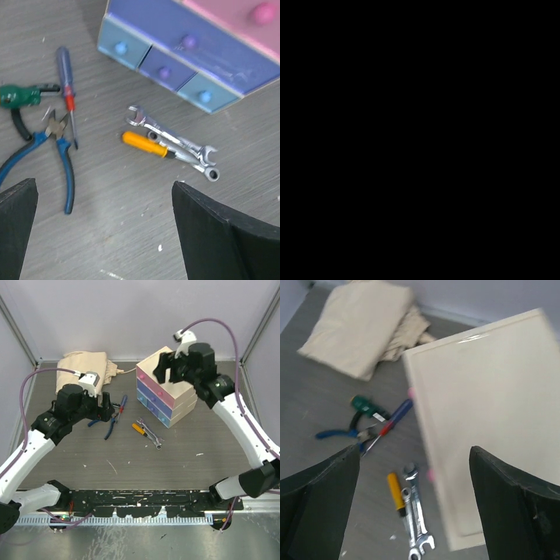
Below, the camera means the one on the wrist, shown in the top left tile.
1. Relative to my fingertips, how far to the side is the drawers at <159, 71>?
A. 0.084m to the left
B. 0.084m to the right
B
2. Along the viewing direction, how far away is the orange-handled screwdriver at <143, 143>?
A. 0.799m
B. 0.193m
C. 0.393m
C
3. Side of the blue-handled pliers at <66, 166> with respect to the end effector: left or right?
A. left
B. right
A
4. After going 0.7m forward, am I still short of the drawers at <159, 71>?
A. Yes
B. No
B
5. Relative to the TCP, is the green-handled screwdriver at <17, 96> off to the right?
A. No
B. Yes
A
